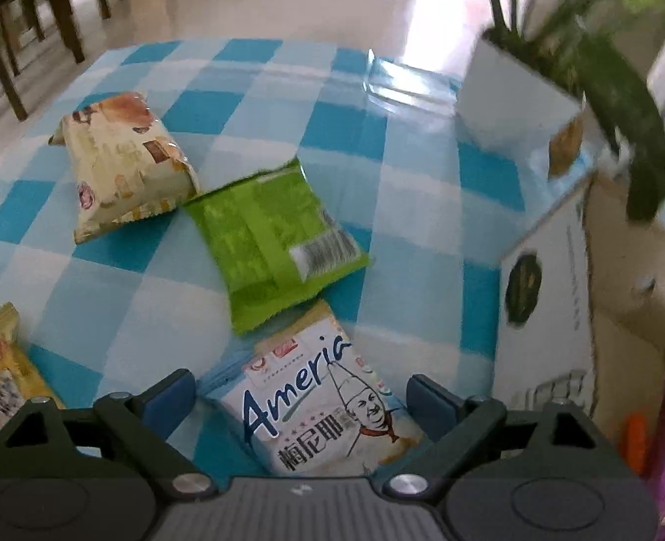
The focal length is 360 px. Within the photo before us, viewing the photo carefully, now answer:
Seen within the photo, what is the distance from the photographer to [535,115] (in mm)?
209

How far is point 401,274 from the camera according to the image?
0.189m

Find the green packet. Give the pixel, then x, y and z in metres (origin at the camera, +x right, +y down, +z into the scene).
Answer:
[272,239], at (-0.028, -0.014, 0.168)

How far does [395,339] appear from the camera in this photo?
0.170 m

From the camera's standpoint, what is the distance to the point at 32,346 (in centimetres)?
14.5

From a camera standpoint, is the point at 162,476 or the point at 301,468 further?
the point at 301,468

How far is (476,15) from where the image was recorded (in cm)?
142.8

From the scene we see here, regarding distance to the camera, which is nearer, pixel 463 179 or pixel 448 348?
pixel 448 348

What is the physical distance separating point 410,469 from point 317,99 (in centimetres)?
26.0

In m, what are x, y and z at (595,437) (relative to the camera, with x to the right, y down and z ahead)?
(0.064, 0.038, 0.064)

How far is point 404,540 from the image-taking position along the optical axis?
4.0 cm

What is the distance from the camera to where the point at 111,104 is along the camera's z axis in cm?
18.6

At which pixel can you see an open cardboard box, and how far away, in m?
[556, 309], 0.131 m

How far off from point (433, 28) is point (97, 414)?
1.572 m

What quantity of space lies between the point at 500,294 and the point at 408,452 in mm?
102

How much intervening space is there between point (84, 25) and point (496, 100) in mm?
1721

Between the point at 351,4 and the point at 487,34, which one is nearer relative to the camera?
the point at 487,34

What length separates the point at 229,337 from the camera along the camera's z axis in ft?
0.526

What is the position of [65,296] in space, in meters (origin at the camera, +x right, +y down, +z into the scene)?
(-0.145, 0.012, 0.161)

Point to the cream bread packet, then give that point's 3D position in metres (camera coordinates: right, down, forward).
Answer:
(124, 170), at (-0.102, -0.051, 0.157)
